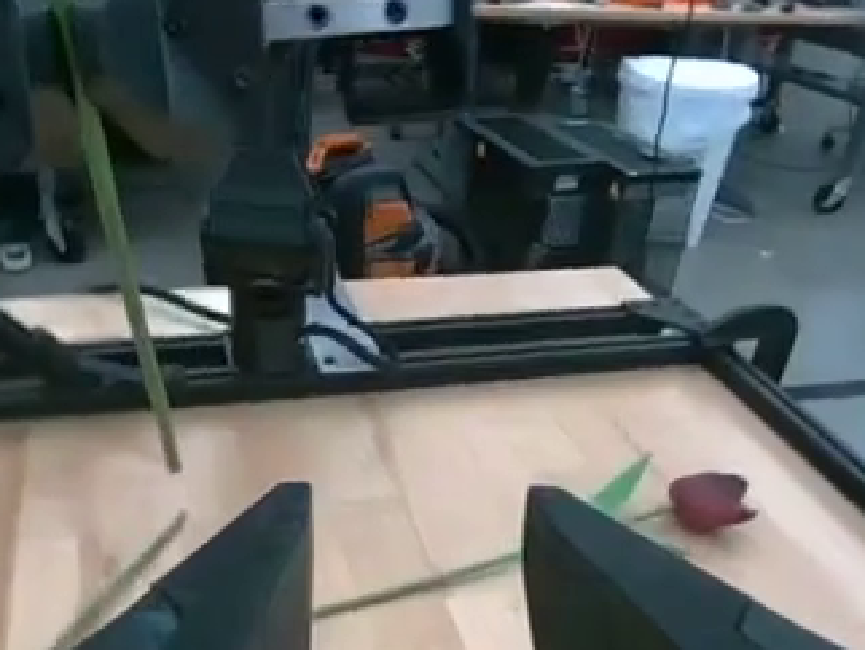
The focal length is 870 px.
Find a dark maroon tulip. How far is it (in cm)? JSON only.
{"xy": [707, 508], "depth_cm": 53.6}
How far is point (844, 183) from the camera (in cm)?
350.4
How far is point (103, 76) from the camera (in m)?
0.14
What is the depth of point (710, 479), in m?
0.55
